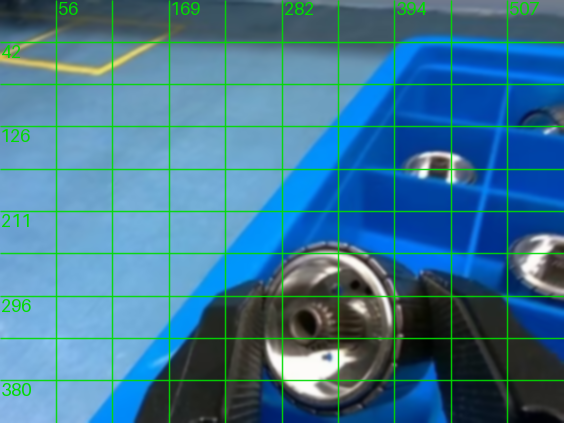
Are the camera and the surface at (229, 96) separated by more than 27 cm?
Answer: yes
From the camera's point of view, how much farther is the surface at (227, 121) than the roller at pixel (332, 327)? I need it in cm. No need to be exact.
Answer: The distance from the camera to the surface at (227, 121) exceeds that to the roller at pixel (332, 327) by 27 cm.
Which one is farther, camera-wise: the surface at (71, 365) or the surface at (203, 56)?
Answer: Of the surface at (71, 365) and the surface at (203, 56), the more distant from the viewpoint is the surface at (203, 56).
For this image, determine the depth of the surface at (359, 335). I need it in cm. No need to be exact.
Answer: The distance from the camera to the surface at (359, 335) is 10 cm.
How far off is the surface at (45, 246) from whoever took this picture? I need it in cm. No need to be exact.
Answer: The surface at (45, 246) lies at roughly 26 cm from the camera.
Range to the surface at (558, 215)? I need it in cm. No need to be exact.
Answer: The surface at (558, 215) lies at roughly 17 cm from the camera.
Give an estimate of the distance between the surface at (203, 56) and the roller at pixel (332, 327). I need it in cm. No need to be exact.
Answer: In the real scene, the surface at (203, 56) and the roller at pixel (332, 327) are separated by 45 cm, point to point.
